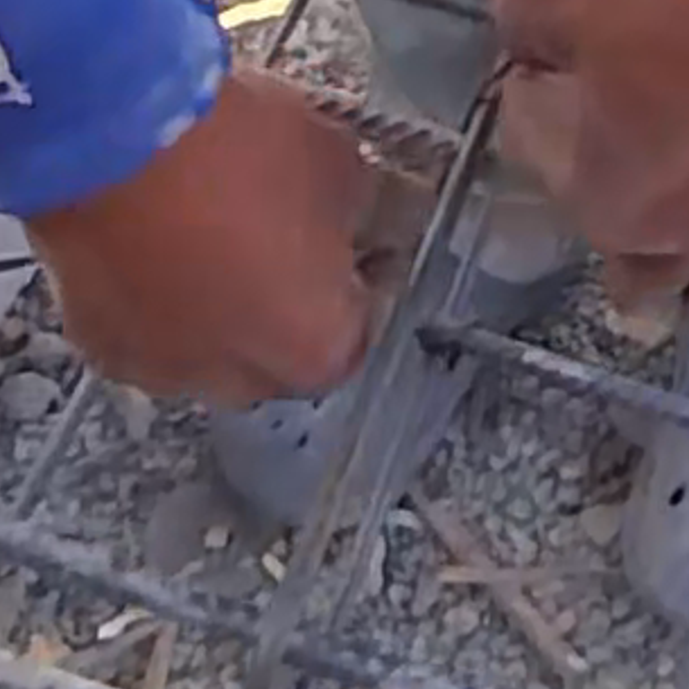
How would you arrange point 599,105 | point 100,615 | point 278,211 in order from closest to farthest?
point 599,105
point 278,211
point 100,615

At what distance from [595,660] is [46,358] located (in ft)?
1.010

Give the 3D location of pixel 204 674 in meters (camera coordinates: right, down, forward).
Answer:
(-0.062, 0.147, 0.649)

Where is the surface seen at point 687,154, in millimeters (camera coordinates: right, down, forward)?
(75, -41, 321)

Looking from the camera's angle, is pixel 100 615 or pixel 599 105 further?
pixel 100 615

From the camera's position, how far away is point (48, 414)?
0.727 metres

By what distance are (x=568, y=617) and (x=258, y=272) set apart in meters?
0.366

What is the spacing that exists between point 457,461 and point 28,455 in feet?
0.685

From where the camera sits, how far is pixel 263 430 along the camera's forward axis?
67.9cm

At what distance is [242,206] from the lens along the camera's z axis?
356 millimetres

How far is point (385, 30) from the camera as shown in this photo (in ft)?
2.061

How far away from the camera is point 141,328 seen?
0.363 metres

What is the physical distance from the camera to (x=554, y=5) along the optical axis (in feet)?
1.047

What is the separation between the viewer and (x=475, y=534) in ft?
2.288

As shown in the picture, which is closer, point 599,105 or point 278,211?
point 599,105

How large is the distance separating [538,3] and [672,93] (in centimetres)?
3.5

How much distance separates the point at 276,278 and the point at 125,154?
62 mm

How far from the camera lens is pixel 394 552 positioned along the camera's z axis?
688mm

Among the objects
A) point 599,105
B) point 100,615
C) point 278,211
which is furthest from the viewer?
point 100,615

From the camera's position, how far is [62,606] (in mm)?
658

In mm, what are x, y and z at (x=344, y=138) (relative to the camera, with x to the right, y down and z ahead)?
(0, -51, 368)
